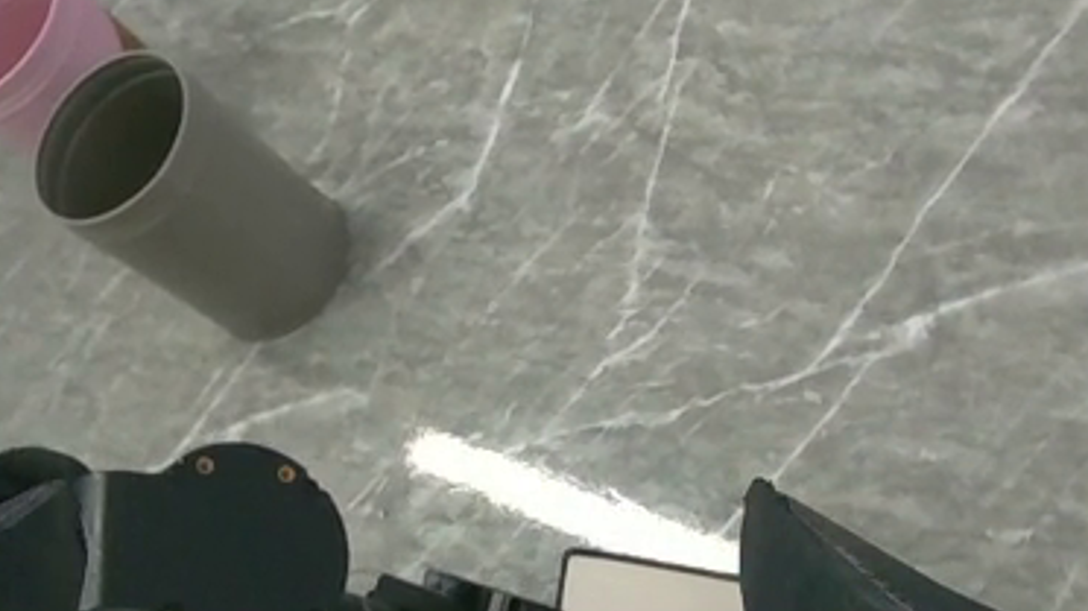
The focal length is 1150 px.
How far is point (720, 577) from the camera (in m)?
0.51
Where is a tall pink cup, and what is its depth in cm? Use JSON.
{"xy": [10, 24], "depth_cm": 73.7}
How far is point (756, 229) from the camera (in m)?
0.58
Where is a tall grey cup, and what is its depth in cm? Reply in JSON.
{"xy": [264, 273], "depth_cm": 64.8}
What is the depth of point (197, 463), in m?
0.29
